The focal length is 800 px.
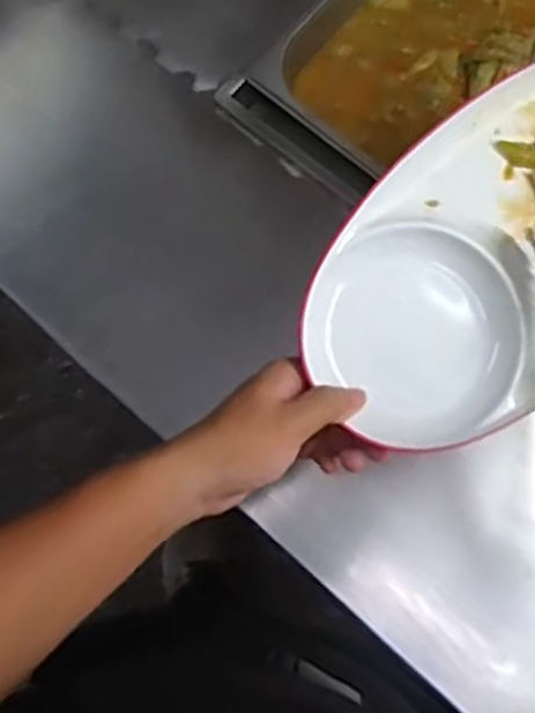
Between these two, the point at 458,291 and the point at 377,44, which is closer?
the point at 458,291

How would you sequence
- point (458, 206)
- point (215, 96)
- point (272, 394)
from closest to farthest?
point (272, 394), point (458, 206), point (215, 96)

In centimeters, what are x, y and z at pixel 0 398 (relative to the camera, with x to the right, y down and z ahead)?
(-47.2, 7.0, 145.1)

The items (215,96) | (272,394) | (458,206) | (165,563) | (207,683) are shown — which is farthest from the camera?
(165,563)

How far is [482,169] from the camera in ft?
1.756

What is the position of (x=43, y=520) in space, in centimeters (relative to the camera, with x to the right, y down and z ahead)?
(-12.2, 8.8, 45.8)

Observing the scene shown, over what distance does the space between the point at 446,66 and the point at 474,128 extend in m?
0.243

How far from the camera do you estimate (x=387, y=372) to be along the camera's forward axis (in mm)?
518

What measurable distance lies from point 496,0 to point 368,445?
1.627ft

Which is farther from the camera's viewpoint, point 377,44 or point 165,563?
point 165,563

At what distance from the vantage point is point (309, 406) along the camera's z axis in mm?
485

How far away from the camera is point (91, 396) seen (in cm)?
147.9

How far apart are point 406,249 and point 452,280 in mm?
36

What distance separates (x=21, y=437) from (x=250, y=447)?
1.084 m

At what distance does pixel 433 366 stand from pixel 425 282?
0.054 m

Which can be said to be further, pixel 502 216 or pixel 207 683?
pixel 502 216

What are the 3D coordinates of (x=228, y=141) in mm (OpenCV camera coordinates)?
(-35, -190, 690)

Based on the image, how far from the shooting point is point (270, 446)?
0.481 metres

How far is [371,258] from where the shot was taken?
20.28 inches

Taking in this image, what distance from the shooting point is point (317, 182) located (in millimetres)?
681

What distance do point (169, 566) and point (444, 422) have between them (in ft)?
2.994

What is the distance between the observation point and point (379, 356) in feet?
1.701

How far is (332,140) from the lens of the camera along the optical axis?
2.316 feet
